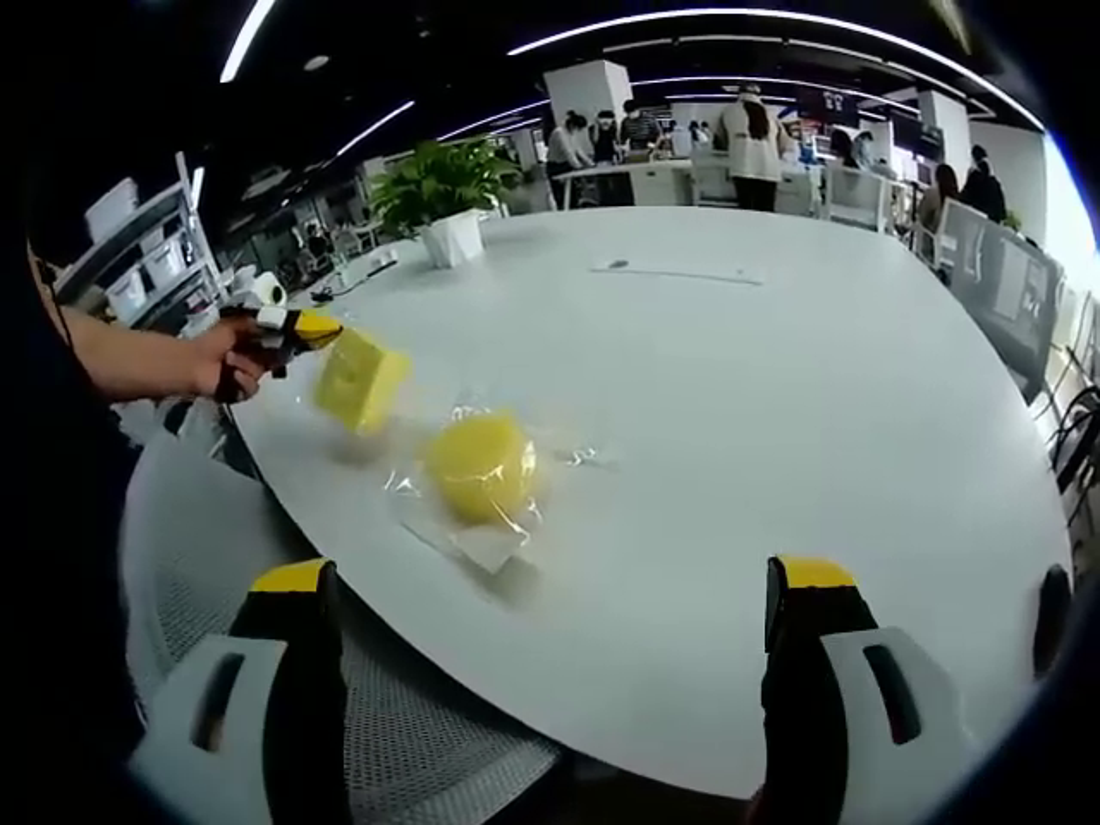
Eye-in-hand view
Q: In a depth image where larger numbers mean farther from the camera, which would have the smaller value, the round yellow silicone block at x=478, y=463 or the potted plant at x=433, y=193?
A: the round yellow silicone block
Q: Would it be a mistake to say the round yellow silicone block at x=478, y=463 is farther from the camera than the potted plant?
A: yes
